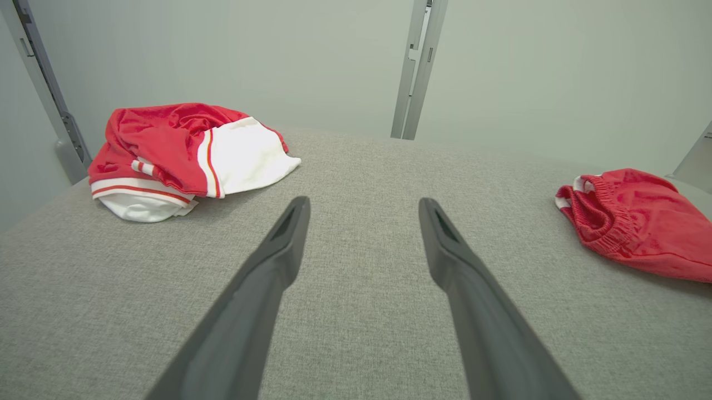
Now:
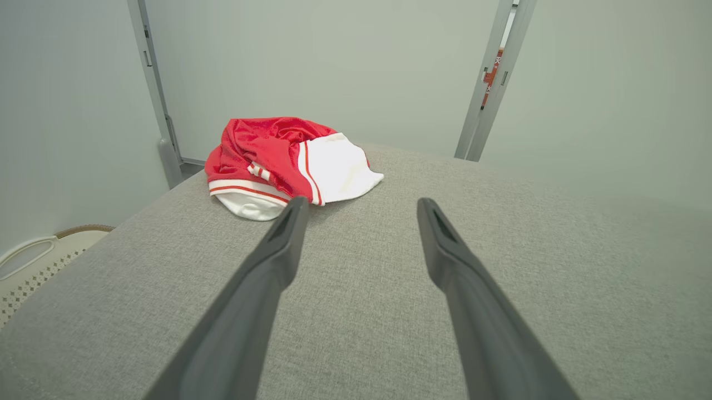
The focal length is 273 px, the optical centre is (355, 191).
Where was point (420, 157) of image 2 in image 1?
[345, 138]
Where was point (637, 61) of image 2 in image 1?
[548, 33]
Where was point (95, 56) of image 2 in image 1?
out of view
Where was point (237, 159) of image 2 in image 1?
[122, 154]
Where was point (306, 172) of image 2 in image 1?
[206, 163]
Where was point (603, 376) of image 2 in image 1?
hidden
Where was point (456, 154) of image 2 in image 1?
[392, 133]
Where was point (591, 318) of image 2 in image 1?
[499, 281]
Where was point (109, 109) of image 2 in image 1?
out of view
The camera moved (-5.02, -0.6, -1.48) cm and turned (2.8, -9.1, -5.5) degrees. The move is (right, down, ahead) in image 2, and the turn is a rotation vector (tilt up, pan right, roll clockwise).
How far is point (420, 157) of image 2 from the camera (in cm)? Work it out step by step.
In image 1: (345, 138)
Lens distortion: small
With the camera's turn undone = (345, 138) rotated by (-2.8, 9.1, 5.5) degrees = (393, 153)
Parallax in x = 393 - 420 = -27 px
Pixels from centre = 393 - 355 = 38 px
Depth = (focal length * move right - pixels from centre * move ahead) / parallax = (273 * (-5.02) - 38 * (-1.48)) / (-27) = (-1370.46 - (-56.24)) / (-27) = -1314.22 / (-27) = 48.7 cm
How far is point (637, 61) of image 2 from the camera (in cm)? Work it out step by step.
In image 1: (548, 33)
Lens distortion: too large to triangulate
Depth by eye ≈ 62.3 cm
